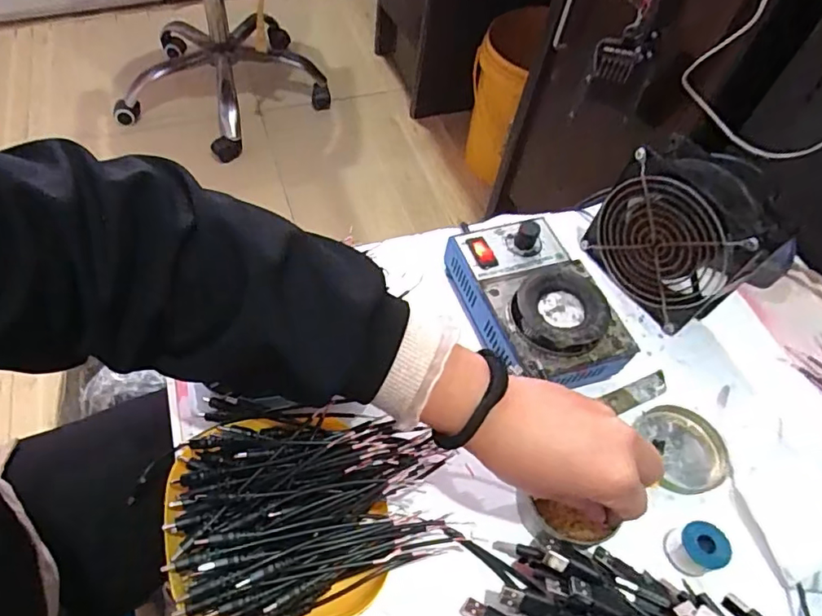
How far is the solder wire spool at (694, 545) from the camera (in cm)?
36.6
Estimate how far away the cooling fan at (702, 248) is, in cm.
45.3
